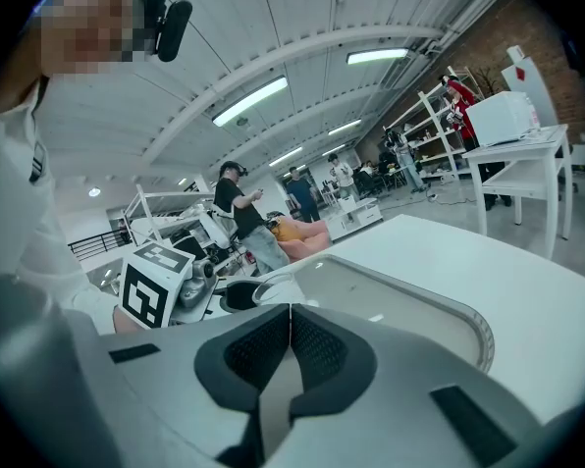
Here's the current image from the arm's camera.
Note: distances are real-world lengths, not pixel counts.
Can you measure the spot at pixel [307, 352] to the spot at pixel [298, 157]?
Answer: 504.5 cm
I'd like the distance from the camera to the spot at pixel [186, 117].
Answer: 146.7 cm
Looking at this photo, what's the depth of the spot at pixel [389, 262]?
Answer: 22.7 cm
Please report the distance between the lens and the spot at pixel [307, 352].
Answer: 8.4 cm
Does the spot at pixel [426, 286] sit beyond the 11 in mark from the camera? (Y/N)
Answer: N
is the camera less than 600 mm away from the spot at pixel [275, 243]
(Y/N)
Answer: N
